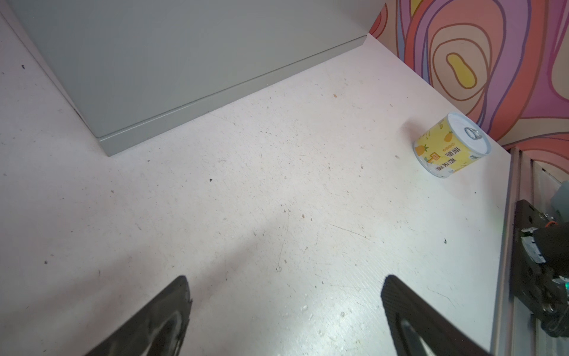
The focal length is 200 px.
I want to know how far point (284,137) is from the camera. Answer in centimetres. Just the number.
25.4
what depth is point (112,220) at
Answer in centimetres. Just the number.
15.5
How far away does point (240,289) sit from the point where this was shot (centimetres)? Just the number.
16.0
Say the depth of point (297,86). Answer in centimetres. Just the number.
31.5
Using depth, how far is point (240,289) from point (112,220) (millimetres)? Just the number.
112
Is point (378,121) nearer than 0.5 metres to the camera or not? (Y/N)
Y.
